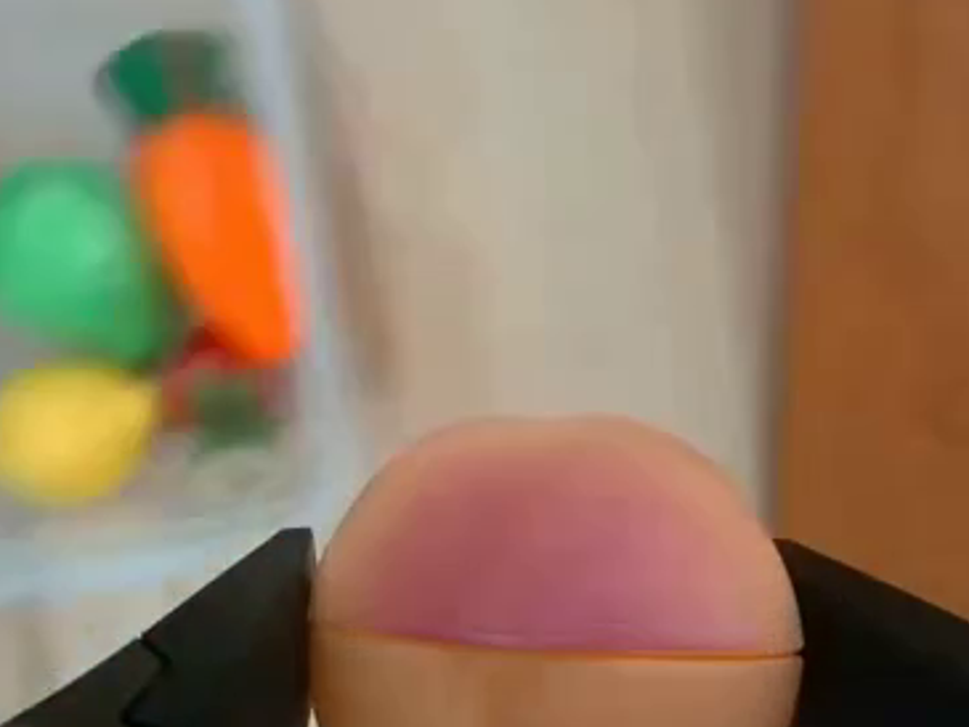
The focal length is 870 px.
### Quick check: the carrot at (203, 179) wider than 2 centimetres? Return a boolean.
True

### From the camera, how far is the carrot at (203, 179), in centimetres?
~22.9 centimetres

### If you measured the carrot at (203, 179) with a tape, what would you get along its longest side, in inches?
~2.6 inches

